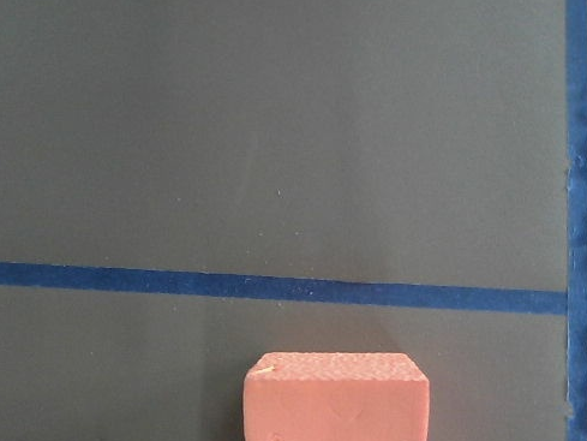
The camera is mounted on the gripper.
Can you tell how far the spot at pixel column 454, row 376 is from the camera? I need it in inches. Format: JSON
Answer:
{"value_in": 9.1}
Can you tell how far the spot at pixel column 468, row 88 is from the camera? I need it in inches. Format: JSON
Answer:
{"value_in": 9.5}
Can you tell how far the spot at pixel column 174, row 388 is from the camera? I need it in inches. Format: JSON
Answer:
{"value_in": 9.4}
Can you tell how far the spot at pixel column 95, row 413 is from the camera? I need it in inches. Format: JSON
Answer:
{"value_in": 9.4}
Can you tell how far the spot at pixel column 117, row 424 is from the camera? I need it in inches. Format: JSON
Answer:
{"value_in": 9.4}
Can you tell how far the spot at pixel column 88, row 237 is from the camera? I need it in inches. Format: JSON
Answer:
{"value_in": 9.7}
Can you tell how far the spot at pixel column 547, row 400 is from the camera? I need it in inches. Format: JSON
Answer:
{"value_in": 8.9}
